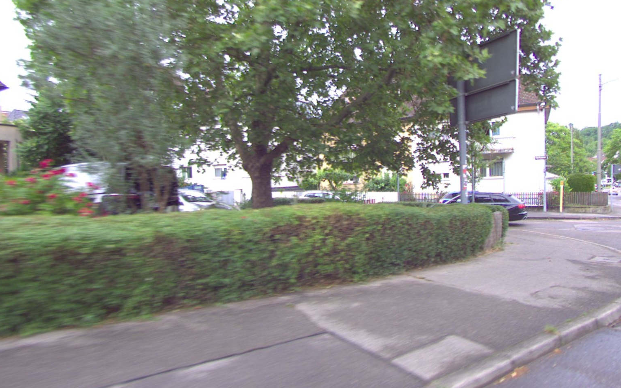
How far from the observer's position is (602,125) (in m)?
31.1

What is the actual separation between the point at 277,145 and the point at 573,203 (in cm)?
2603

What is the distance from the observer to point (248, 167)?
11.9 metres

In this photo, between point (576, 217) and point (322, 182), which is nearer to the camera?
point (576, 217)

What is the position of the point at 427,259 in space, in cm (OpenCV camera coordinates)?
(210, 114, 725)

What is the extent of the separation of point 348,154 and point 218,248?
37.2 ft

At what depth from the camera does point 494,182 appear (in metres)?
28.8

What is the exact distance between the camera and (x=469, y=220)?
7.75 meters

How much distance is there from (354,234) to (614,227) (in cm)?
1563

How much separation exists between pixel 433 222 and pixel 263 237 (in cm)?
339

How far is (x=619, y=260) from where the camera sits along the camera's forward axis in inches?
337

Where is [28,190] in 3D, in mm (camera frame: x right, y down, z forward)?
(-3596, -40, 5143)

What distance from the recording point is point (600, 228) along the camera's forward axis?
16.2 m

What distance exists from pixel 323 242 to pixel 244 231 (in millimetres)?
1179

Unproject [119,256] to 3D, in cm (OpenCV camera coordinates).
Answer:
(-197, 62, 417)

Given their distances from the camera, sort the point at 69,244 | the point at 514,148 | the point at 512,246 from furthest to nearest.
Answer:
1. the point at 514,148
2. the point at 512,246
3. the point at 69,244

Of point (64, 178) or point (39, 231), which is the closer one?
point (39, 231)

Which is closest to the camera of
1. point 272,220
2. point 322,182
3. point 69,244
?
point 69,244

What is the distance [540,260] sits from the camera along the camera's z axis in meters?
8.26

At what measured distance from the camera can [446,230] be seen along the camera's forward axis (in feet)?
23.9

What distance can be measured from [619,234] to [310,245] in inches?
533

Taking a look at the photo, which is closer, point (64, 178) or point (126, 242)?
point (126, 242)

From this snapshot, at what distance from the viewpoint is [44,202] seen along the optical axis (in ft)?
17.7
